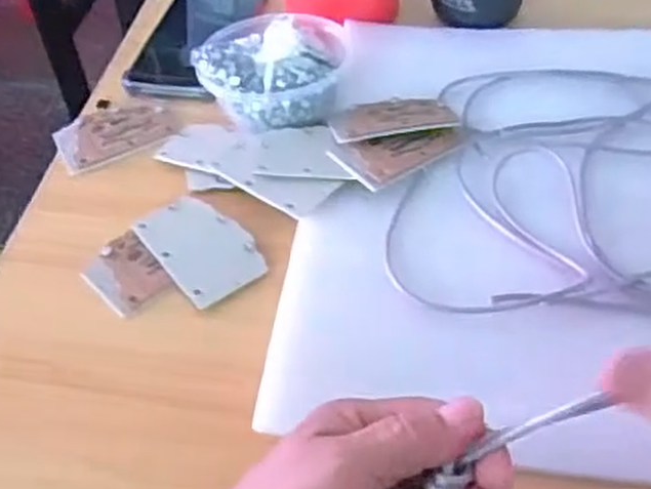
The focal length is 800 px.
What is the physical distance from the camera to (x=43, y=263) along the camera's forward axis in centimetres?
50.4

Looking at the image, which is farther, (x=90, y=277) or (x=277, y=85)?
(x=277, y=85)

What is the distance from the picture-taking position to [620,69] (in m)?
0.581

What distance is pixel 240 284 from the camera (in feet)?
1.605

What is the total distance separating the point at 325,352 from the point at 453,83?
256 mm

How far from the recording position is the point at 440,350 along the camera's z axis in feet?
1.431

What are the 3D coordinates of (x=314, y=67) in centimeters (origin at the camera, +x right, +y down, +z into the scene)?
(-0.8, -12.4, 55.4)

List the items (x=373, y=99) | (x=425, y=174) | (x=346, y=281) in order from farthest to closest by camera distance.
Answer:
1. (x=373, y=99)
2. (x=425, y=174)
3. (x=346, y=281)

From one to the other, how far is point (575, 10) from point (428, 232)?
294 millimetres

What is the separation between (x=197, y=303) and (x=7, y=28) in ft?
6.353

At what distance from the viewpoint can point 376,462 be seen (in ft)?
0.921

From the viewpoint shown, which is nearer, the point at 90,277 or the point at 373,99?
the point at 90,277

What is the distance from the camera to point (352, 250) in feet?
1.593

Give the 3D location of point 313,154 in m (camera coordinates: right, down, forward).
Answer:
(-0.008, -0.061, 0.537)

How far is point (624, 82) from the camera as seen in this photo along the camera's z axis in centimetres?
57.2

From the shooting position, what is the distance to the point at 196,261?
0.499m

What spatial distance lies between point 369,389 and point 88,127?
0.314 metres

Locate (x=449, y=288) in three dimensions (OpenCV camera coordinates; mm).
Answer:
(71, 25, 463)

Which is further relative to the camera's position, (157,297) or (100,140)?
(100,140)

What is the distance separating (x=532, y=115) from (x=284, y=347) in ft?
0.841

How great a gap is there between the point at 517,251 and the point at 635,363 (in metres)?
0.208

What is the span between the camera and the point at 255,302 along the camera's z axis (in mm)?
481

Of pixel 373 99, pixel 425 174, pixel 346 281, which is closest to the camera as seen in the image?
pixel 346 281
